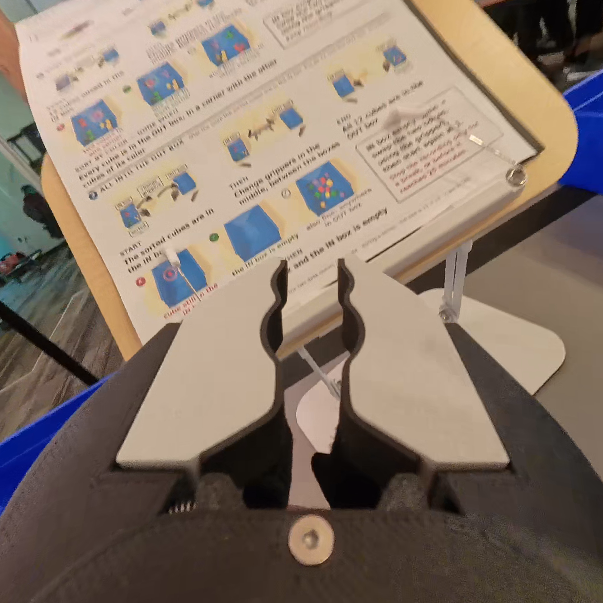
Of the spot at (160, 285) and the spot at (21, 347), the more distant from the viewpoint is the spot at (21, 347).
How much farther the spot at (165, 72) is than the spot at (418, 600) from the camera: 0.231 m.
The estimated depth of the spot at (458, 34) from the camera is 0.254 m.
Seen from the camera, the spot at (11, 205) lies at a depth of 4.478 m.
Looking through the camera, the spot at (316, 84) is about 0.258 m away.
The spot at (165, 72) and the spot at (21, 347) sit about 4.143 m from each other.
